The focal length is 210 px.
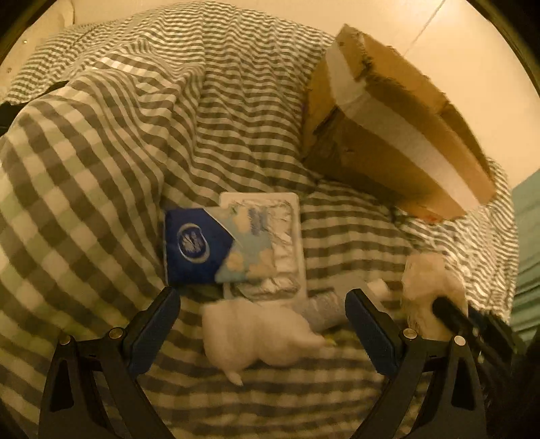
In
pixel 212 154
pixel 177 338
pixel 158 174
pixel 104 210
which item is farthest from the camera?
pixel 212 154

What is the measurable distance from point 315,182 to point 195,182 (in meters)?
0.128

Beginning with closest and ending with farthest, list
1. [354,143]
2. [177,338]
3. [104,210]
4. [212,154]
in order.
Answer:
[104,210] → [177,338] → [354,143] → [212,154]

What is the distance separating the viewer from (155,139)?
125mm

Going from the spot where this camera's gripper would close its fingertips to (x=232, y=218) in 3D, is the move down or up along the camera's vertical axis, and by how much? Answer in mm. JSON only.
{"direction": "up", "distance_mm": 42}

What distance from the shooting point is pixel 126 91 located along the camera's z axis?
11.2cm

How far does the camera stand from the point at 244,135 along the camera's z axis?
221 millimetres

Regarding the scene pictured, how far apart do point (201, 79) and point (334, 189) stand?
0.213m

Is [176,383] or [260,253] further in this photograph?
[260,253]

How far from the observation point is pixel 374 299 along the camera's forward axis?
13.2 cm

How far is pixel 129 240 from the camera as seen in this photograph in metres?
0.095

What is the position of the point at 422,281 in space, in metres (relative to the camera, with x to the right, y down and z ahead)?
(0.120, 0.038, 0.120)

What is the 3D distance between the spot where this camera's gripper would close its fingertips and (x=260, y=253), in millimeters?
20

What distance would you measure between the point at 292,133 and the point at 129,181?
0.189 meters

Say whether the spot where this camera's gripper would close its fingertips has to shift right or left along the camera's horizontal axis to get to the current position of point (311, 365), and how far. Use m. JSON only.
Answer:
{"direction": "right", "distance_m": 0.031}

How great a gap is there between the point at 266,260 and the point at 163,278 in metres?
0.068

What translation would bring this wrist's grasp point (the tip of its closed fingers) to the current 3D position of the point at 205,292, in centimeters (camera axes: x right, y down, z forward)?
(-4.0, 0.9, 0.7)

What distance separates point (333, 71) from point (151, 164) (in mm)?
194

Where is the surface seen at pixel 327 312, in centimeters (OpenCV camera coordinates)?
(4.5, 5.8, 13.4)

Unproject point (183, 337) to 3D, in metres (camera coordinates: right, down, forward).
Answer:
(-0.048, 0.064, 0.106)

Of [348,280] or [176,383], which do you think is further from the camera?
[348,280]

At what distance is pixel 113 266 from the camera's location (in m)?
0.081

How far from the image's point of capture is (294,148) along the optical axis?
219 mm

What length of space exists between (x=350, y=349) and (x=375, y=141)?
166mm

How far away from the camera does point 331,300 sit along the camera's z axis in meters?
0.137

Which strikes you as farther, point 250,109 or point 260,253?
point 250,109

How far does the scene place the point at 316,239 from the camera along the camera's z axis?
174 millimetres
